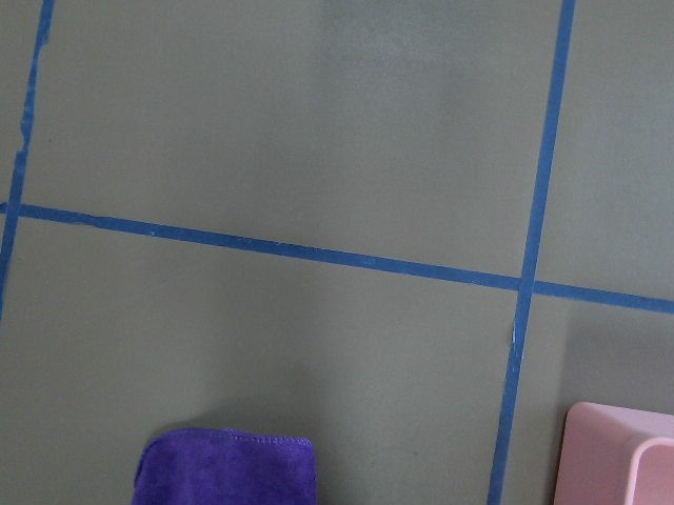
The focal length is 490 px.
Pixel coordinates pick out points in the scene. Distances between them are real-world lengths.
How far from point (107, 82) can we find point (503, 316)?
0.354 metres

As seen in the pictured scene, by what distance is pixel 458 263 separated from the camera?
1.216 feet

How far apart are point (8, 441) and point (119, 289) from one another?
0.147 m

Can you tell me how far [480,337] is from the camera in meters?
0.369

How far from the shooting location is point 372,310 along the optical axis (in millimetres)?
372

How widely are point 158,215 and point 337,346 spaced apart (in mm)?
171

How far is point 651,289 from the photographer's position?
367 mm

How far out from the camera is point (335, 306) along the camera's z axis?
14.66 inches

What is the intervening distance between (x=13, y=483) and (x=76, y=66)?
32.8cm

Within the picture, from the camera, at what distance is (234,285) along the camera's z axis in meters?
0.374

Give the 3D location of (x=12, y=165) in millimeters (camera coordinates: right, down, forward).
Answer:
(-255, -67, 379)

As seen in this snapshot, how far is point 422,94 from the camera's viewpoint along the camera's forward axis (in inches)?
14.68

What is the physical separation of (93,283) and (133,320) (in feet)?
0.139

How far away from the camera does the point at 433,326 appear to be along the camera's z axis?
1.215ft

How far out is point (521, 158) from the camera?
37.0 centimetres

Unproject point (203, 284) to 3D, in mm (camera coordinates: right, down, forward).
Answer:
(-103, 26, 375)

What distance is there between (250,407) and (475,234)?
8.58 inches

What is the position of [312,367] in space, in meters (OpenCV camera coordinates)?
(-0.020, 0.090, 0.373)
